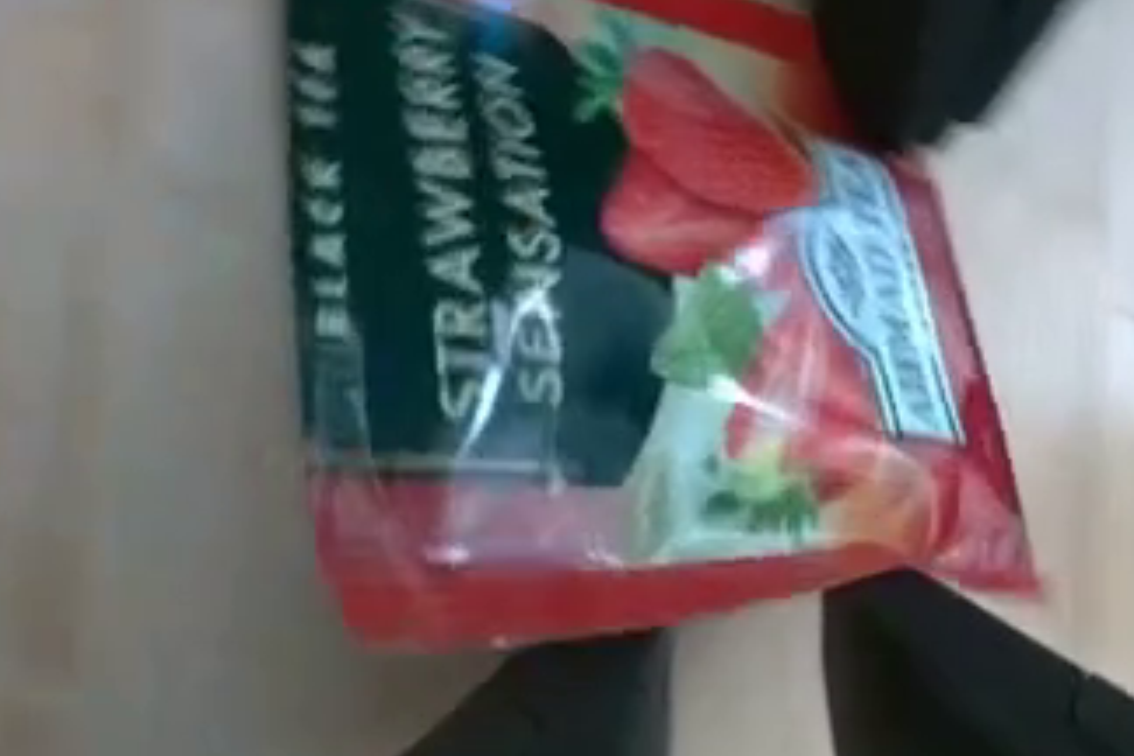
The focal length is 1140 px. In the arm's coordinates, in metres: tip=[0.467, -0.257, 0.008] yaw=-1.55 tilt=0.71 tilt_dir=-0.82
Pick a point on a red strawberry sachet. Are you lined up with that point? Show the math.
Red strawberry sachet: at (649, 407)
Spot straight below the gripper: (699, 565)
Offset right in the picture ~ -0.021 m
Offset up in the picture ~ 0.013 m
Picture right, in the arm's axes = (cos(yaw), sin(yaw)) = (cos(-1.55), sin(-1.55)) = (0.021, -1.000)
Picture up, in the arm's axes = (-sin(yaw), cos(yaw)) = (1.000, 0.021)
Move = offset right * picture right + offset up * picture up = -0.021 * (0.021, -1.000) + 0.013 * (1.000, 0.021) = (0.013, 0.021) m
Target = tip + move = (0.467, -0.257) + (0.013, 0.021) = (0.480, -0.236) m
Length of the move = sqrt(0.013**2 + 0.021**2) = 0.025 m
Lined up (within 0.02 m)? 0.025 >= 0.02, so no
